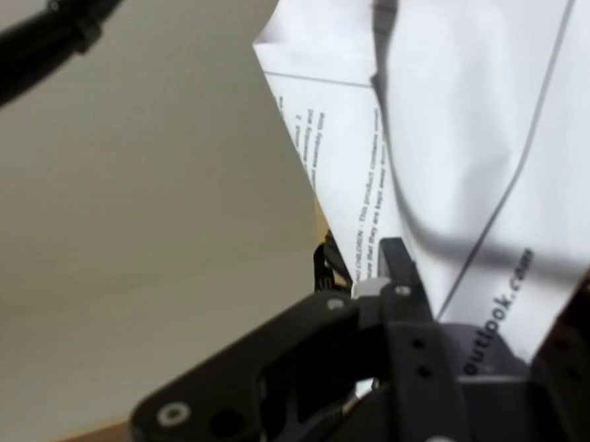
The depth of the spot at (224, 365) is 0.10 metres.
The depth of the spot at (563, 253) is 0.09 metres.
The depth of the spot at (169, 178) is 1.32 metres.
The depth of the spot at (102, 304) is 1.54 metres.
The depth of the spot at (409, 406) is 0.08 metres.
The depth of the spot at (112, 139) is 1.21 metres.
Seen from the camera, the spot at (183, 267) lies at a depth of 1.56 metres.
